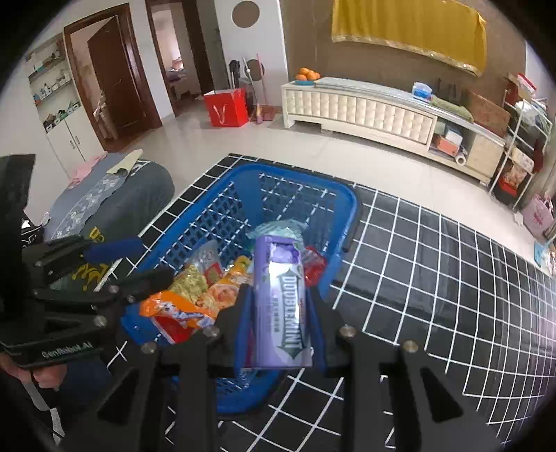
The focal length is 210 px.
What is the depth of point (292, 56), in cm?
130.3
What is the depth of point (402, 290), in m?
0.264
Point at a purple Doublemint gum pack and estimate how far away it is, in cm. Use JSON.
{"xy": [282, 344], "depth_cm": 9.1}
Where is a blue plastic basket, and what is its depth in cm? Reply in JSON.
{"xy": [252, 195], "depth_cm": 29.3}
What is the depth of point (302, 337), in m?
0.094
